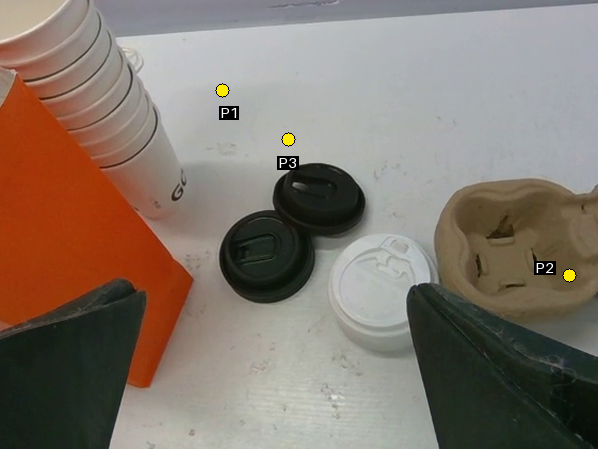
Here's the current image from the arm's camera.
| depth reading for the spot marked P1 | 577 millimeters |
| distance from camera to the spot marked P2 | 340 millimeters |
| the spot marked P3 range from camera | 521 millimeters |
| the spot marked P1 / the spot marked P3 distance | 124 millimeters |
